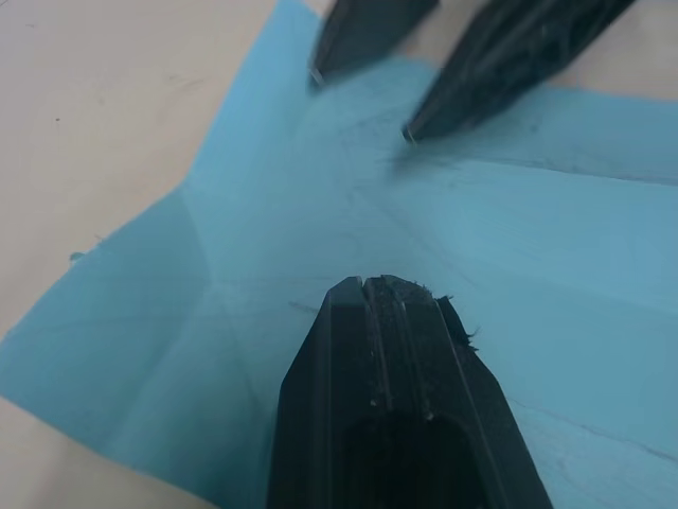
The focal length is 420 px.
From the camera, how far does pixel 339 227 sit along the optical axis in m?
0.109

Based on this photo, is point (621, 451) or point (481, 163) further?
point (481, 163)

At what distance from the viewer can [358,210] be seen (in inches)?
4.36

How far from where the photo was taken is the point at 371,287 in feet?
0.260

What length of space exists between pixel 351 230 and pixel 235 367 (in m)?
0.044

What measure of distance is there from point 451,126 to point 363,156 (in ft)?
0.085

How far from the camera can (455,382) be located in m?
0.061

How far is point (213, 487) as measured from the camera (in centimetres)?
7.4

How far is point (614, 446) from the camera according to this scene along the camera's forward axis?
76mm

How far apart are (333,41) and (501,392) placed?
0.326ft

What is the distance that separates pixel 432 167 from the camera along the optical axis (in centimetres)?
11.4

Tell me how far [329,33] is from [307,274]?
67 mm

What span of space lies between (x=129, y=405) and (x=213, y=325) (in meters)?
0.023

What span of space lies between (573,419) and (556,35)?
0.083m

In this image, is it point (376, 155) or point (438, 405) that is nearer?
point (438, 405)

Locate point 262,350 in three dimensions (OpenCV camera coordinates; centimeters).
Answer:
(-1.7, 2.1, 9.0)

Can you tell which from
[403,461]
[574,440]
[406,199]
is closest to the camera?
[403,461]

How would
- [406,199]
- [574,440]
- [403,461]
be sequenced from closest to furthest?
[403,461] → [574,440] → [406,199]

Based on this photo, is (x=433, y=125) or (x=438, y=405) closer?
(x=438, y=405)

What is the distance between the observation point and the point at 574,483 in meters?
0.072

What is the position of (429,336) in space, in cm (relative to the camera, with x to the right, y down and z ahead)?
(1.4, 1.3, 6.6)

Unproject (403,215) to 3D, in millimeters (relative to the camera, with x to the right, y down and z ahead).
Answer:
(16, -10, 108)

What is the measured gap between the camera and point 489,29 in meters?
0.092
